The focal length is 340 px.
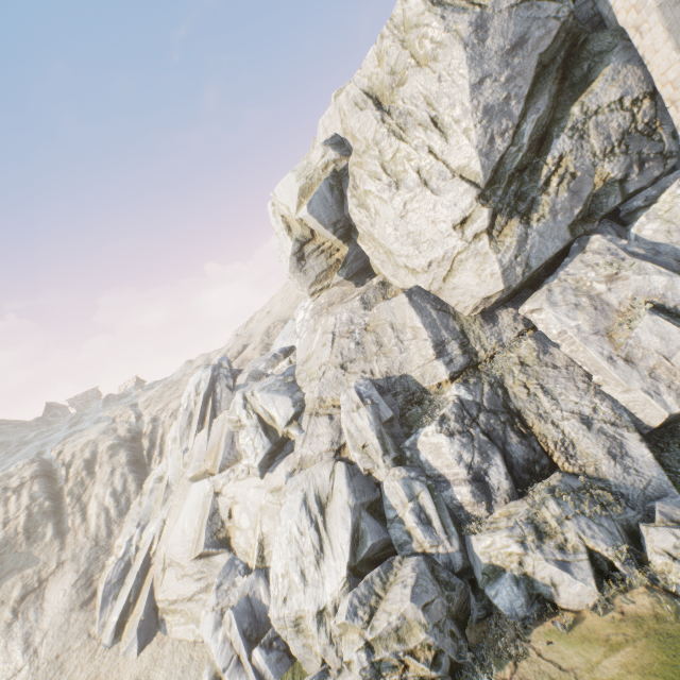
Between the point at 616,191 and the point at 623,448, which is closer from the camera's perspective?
the point at 623,448

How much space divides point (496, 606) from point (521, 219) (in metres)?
13.8

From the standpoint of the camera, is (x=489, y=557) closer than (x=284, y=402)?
Yes

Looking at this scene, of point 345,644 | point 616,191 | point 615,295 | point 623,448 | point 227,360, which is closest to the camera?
point 345,644

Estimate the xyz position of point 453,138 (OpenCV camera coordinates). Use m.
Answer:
(4.71, -8.38, 14.16)

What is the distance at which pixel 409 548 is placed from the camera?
39.6 ft

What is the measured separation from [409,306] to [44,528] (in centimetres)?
3279

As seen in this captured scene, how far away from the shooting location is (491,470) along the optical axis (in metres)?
12.3

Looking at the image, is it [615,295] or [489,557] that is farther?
[615,295]

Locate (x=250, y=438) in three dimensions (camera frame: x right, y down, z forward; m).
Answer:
(-4.98, 5.45, 18.86)

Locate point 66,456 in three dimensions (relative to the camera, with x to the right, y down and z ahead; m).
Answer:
(-28.62, 12.17, 35.56)

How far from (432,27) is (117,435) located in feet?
142

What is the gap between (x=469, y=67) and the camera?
13.5 m

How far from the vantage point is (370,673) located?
9133mm

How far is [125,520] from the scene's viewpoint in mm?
25578

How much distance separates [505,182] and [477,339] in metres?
6.62

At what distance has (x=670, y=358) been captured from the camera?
1134 cm

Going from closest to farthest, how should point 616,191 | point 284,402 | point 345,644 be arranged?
point 345,644 → point 616,191 → point 284,402

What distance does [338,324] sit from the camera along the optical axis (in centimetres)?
1973

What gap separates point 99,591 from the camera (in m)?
20.4

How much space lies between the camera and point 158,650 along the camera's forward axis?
16.1 m

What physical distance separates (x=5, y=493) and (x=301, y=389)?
32762 mm

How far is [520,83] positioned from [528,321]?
373 inches
